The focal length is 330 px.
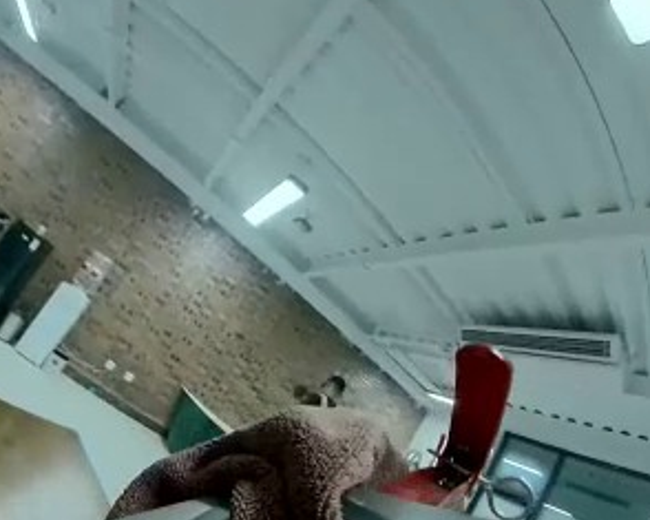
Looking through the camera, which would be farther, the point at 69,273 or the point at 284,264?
the point at 284,264

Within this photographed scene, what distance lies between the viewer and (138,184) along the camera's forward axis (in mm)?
3484

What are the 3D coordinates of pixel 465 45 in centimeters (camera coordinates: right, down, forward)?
(70.2, -106.6, 151.4)

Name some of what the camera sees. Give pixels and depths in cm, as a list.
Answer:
- brownish cloth [275,479]: 7.9 cm

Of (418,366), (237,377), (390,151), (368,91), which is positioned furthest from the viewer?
(418,366)

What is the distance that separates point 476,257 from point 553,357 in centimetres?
105.4

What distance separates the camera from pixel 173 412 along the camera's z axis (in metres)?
3.252

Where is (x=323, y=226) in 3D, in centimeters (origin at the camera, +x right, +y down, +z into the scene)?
(-1.1, -37.1, 373.0)

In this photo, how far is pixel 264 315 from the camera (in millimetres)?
4186

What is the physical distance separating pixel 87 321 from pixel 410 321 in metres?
3.828

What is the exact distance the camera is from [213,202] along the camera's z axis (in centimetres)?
394.4

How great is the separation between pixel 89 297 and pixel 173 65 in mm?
2464

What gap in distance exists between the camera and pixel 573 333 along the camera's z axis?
2.357m

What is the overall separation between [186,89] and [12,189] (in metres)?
2.136

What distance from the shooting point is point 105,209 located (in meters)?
3.232

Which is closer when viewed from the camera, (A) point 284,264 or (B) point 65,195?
(B) point 65,195

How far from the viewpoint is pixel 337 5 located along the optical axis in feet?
4.962

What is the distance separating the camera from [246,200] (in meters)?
4.087
